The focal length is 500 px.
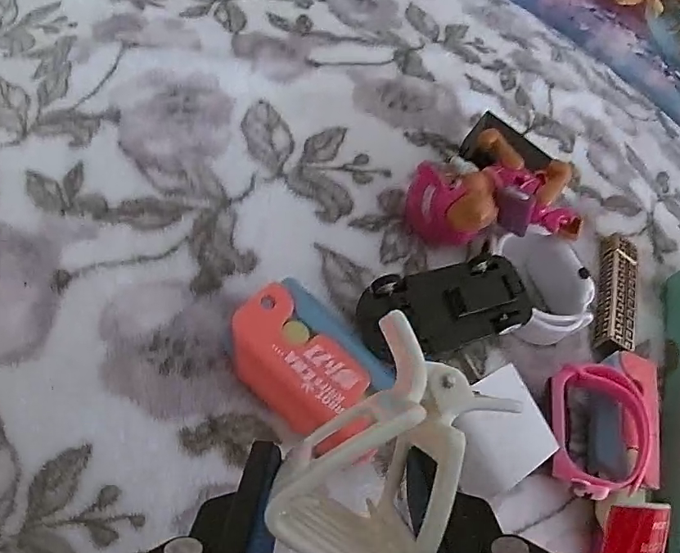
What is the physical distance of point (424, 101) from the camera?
0.953ft

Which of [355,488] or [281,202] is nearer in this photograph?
[355,488]

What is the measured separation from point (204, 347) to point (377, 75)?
7.73 inches

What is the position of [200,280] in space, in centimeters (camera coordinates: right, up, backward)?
(-5.7, -0.1, -19.9)

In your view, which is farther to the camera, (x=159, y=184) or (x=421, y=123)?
(x=421, y=123)

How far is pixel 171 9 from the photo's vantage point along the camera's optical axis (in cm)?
28.1

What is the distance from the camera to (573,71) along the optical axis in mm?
392

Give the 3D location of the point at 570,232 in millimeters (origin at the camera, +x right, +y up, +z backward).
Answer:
(110, 23, -223)

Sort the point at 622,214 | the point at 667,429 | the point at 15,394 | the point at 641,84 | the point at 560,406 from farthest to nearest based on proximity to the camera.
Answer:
the point at 641,84
the point at 622,214
the point at 667,429
the point at 560,406
the point at 15,394

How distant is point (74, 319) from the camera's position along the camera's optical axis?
0.574ft

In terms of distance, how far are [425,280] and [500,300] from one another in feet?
0.107

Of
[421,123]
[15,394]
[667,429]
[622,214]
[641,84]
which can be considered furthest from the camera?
[641,84]

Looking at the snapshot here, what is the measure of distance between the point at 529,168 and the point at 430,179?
2.84 inches

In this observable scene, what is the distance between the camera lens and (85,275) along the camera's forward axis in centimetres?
18.5

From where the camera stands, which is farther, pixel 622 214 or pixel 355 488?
pixel 622 214

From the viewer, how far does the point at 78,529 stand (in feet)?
0.459

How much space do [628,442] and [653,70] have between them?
1.332 feet

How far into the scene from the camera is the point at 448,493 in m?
0.085

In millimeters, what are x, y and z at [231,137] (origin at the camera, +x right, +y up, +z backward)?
(-53, 70, -239)

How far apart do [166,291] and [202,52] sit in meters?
0.155

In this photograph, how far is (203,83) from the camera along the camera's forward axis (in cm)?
25.2

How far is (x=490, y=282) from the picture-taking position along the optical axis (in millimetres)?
203

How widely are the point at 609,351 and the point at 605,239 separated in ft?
0.265
